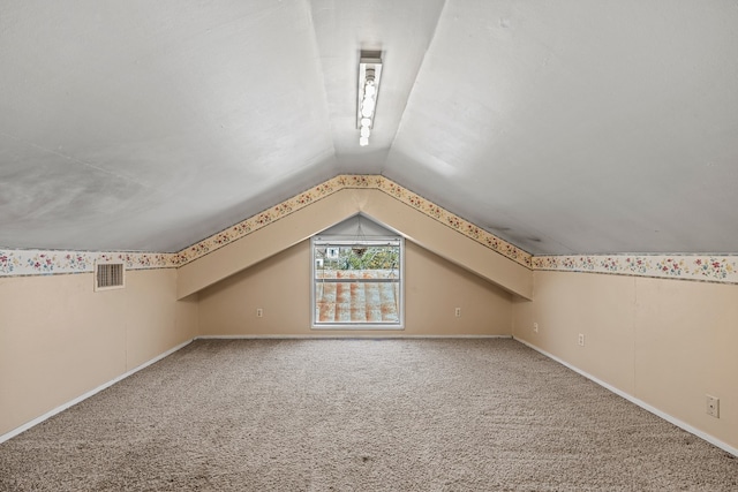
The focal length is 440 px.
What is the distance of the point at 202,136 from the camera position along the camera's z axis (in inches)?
89.8

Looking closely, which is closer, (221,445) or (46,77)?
(46,77)

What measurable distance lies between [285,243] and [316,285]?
945 mm

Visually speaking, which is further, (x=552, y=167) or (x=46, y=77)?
(x=552, y=167)

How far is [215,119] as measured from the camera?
2.16 meters

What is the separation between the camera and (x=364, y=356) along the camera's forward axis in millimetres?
4781

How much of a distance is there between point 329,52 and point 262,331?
4445 mm

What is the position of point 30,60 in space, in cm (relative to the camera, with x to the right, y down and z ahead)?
(-94, -52, 121)

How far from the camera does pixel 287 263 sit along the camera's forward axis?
579cm

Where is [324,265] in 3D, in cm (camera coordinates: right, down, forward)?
(-61, 27, 597)

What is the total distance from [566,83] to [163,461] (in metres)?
2.72

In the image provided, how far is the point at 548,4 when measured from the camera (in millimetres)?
1363

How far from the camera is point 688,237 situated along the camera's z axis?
8.41ft

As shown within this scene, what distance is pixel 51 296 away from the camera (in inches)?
122

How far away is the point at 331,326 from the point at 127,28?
4.87 meters

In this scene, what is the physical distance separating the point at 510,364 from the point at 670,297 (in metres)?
1.79

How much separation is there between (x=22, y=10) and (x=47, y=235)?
213cm

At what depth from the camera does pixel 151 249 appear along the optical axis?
4.50m

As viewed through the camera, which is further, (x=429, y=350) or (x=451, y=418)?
(x=429, y=350)

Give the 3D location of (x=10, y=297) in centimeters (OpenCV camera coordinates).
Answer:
(-225, 33, 273)

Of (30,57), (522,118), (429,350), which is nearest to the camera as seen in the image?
(30,57)

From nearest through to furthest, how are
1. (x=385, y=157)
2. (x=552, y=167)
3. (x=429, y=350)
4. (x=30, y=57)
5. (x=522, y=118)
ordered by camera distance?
(x=30, y=57)
(x=522, y=118)
(x=552, y=167)
(x=385, y=157)
(x=429, y=350)

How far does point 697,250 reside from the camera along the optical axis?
2.70 metres
